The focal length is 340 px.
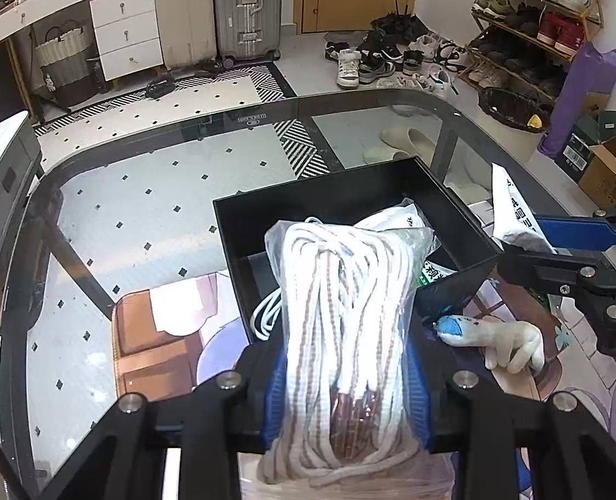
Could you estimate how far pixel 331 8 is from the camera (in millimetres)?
1874

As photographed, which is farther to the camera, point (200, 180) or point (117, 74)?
point (117, 74)

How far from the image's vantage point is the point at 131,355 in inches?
9.29

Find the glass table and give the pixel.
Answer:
(143, 194)

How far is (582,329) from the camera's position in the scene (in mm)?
237

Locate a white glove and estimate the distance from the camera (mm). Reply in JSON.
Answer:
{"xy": [507, 342], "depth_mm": 211}

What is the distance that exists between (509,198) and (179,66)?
6.043ft

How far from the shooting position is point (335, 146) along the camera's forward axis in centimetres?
112.7

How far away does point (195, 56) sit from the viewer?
58.89 inches

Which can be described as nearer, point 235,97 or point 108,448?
point 108,448

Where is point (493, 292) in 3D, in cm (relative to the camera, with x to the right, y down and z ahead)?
(16.7, 4.1, 27.2)

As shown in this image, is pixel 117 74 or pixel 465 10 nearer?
pixel 117 74

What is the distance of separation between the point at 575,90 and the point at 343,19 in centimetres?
166.7

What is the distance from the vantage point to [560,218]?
147 millimetres

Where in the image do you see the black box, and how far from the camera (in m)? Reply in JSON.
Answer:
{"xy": [329, 199], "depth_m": 0.274}

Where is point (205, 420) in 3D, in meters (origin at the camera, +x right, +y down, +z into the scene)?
(-0.024, 0.038, 0.067)

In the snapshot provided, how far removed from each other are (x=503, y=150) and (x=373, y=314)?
44.7cm

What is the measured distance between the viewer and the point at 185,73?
5.019 ft

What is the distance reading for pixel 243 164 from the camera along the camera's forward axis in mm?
1062

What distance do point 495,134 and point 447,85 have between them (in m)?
0.590
